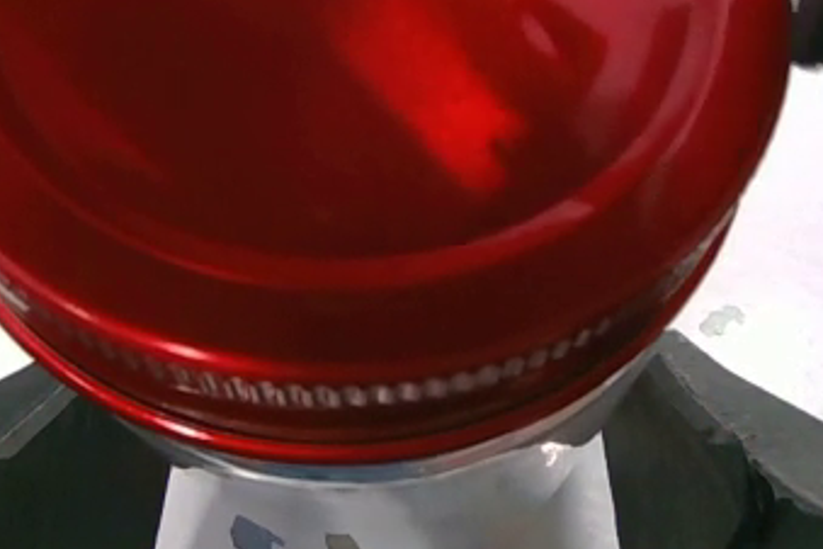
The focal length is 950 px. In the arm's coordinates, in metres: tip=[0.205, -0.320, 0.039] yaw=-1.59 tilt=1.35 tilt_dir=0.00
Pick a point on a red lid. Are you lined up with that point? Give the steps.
Red lid: pixel (333, 15)
Going straight down, the gripper lands at: (390, 312)
Gap right in the image ≈ 0.004 m
Gap up in the image ≈ -0.013 m, ignoring height (the point only appears above the landing spot because of the viewpoint)
Image right, in the arm's axes = (cos(yaw), sin(yaw)) = (cos(-1.59), sin(-1.59)) = (-0.019, -1.000)
Image up, in the arm's axes = (-sin(yaw), cos(yaw)) = (1.000, -0.019)
Move = gap right × image right + gap up × image up = 0.004 × (-0.019, -1.000) + (-0.013) × (1.000, -0.019) = (-0.013, -0.004) m
Goal = tip + move = (0.205, -0.320) + (-0.013, -0.004) = (0.192, -0.324) m
Length of the move = √((-0.013)² + (-0.004)²) = 0.014 m
Lined up (within 0.02 m)? 0.014 < 0.02, so yes
